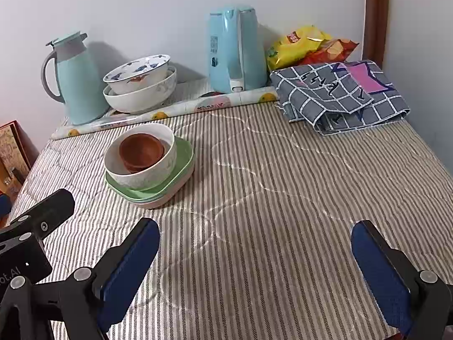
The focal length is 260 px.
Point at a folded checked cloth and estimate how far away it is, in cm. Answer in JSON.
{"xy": [338, 96], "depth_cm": 50.9}
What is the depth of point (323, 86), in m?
0.521
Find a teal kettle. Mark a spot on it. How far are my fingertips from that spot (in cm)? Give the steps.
Where the fingertips would meet: at (258, 222), depth ≈ 12.9 cm
Teal kettle: at (236, 51), depth ≈ 48.1 cm
Ahead = object depth - fingertip depth = 48.1 - 12.9 = 35.2 cm
Right of the fingertips ≈ -4.0 cm
Down from the fingertips ≈ -23.5 cm
Distance = √(ahead² + right² + down²) = √(35.2² + (-4.0)² + (-23.5)²) = 42.5 cm
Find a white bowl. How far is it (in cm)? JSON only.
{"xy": [144, 174], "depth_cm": 32.8}
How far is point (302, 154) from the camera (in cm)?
43.6
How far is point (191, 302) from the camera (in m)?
0.258
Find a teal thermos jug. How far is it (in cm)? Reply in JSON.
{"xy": [74, 80], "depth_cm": 49.9}
